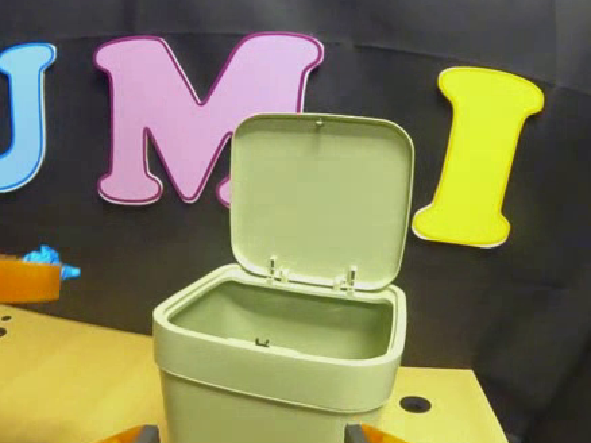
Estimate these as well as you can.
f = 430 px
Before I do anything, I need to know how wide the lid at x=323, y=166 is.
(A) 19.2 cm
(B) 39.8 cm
A

